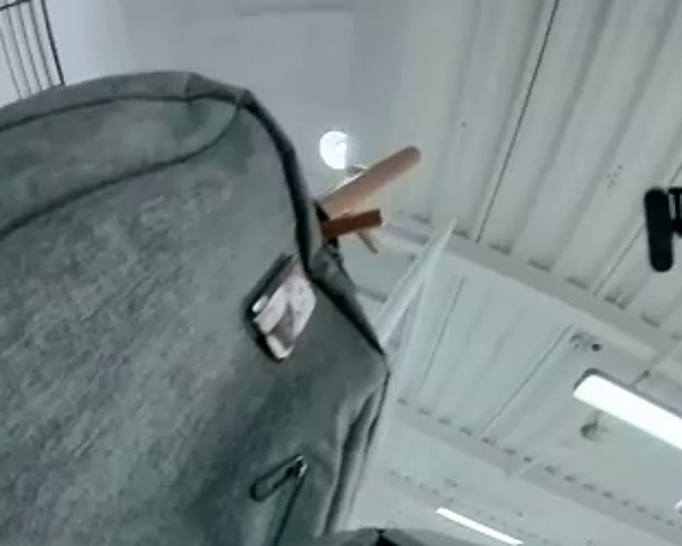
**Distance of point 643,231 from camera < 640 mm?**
no

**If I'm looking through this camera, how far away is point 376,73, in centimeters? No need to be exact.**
166 cm

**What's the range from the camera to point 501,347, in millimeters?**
1950 mm

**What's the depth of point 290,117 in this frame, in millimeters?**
2095 mm

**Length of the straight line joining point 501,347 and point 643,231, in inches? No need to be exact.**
43 in

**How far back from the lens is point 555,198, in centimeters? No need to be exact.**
148 cm

